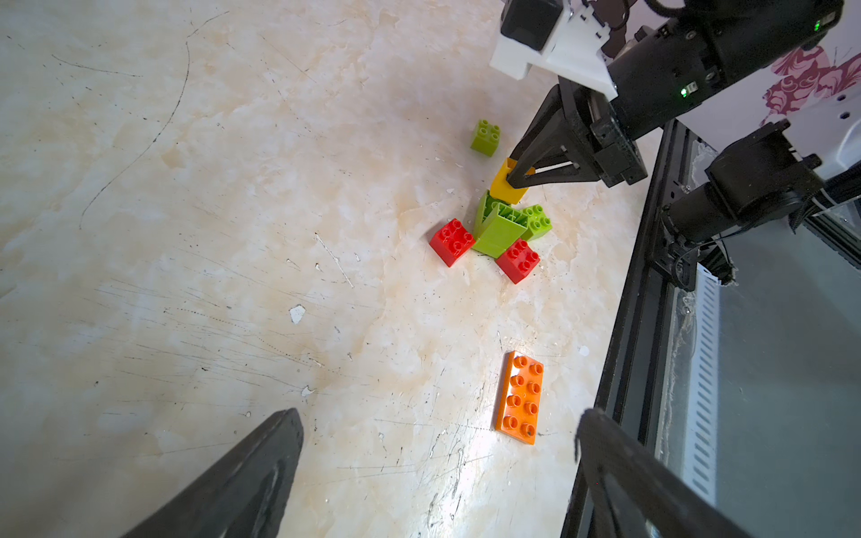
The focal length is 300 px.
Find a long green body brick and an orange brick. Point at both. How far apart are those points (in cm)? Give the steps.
Long green body brick: at (500, 223), depth ~ 27.8 cm
Orange brick: at (524, 370), depth ~ 26.7 cm
Difference in the image plane ~ 12.5 cm
Depth difference = 27.8 - 26.7 = 1.1 cm
Straight-line distance = sqrt(difference in the image plane**2 + depth difference**2) = sqrt(12.5**2 + 1.1**2) = 12.5 cm
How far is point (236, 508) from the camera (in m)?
0.07
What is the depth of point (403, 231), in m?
0.30
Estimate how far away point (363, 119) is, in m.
0.35
